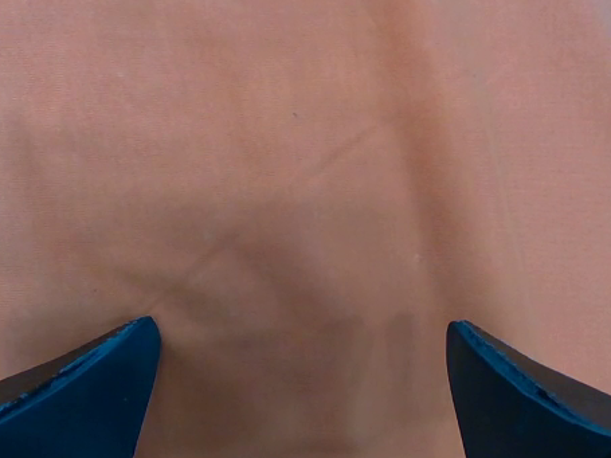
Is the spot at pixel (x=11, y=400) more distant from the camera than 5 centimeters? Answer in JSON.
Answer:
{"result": true}
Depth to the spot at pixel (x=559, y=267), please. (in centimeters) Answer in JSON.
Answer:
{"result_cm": 19.1}
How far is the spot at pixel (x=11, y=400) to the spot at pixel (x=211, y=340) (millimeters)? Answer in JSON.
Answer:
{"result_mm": 76}
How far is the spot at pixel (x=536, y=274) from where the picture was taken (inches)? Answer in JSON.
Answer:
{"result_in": 7.4}
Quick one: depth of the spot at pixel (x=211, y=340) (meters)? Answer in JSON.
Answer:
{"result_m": 0.159}
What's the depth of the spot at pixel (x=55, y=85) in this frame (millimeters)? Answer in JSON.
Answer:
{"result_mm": 150}
